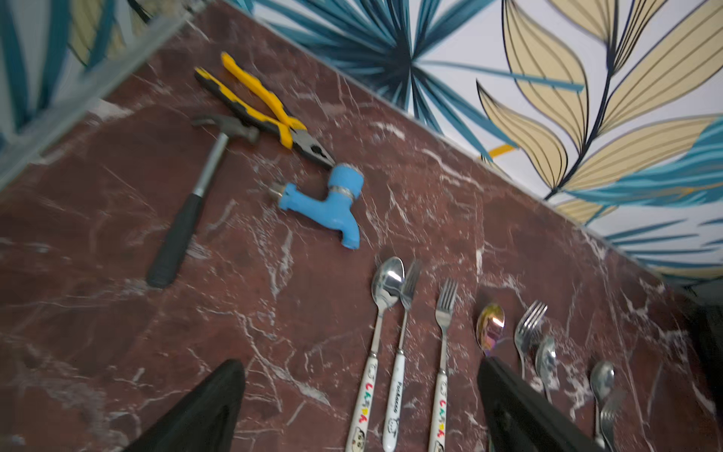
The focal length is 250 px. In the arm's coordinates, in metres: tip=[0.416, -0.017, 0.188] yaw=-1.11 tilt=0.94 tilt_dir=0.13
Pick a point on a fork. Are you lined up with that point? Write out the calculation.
Fork: at (445, 303)
Spot straight below the gripper: (288, 352)
Offset right in the image ≈ 0.182 m
Offset up in the image ≈ 0.048 m
Image right, in the arm's axes = (cos(yaw), sin(yaw)) = (cos(-1.11), sin(-1.11)) = (0.445, -0.896)
Image up, in the arm's axes = (-sin(yaw), cos(yaw)) = (0.896, 0.445)
Move = offset right × image right + offset up × image up = 0.182 × (0.445, -0.896) + 0.048 × (0.896, 0.445) = (0.124, -0.142) m
Goal = tip + move = (0.416, -0.017) + (0.124, -0.142) = (0.540, -0.159) m
Length of the move = √(0.124² + (-0.142)²) = 0.189 m
Lined up (within 0.02 m)? 0.189 ≥ 0.02, so no
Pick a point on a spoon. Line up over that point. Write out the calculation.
Spoon: at (388, 280)
Spot straight below the gripper: (288, 352)
Offset right in the image ≈ 0.094 m
Offset up in the image ≈ 0.066 m
Image right, in the arm's axes = (cos(yaw), sin(yaw)) = (cos(-1.11), sin(-1.11)) = (0.445, -0.896)
Image up, in the arm's axes = (-sin(yaw), cos(yaw)) = (0.896, 0.445)
Move = offset right × image right + offset up × image up = 0.094 × (0.445, -0.896) + 0.066 × (0.896, 0.445) = (0.101, -0.055) m
Goal = tip + move = (0.416, -0.017) + (0.101, -0.055) = (0.517, -0.072) m
Length of the move = √(0.101² + (-0.055)²) = 0.115 m
Lined up before the move (within 0.02 m)? 0.115 ≥ 0.02, so no
